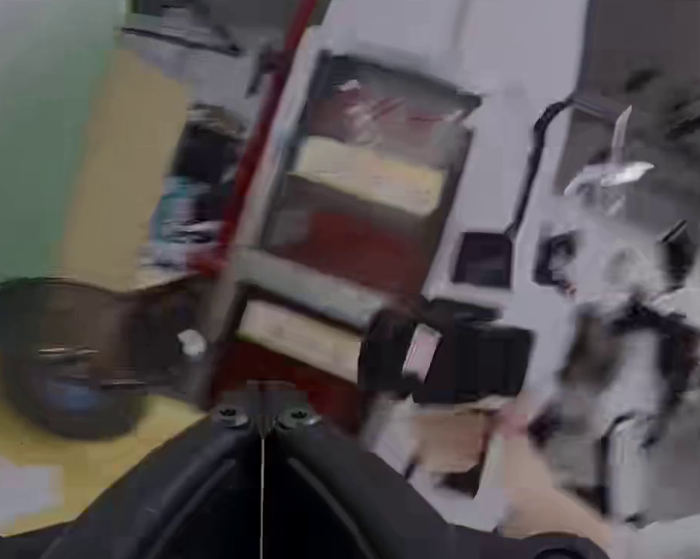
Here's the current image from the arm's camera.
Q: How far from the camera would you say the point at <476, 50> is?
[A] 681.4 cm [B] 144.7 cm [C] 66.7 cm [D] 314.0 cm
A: [B]
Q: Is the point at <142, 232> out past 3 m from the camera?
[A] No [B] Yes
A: [A]
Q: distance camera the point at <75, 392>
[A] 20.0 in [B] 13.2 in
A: [A]
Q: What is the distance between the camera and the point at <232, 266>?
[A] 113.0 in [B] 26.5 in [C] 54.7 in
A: [C]
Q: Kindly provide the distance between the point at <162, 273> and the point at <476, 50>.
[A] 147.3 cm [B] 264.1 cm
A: [A]
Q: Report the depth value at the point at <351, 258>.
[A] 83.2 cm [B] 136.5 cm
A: [B]
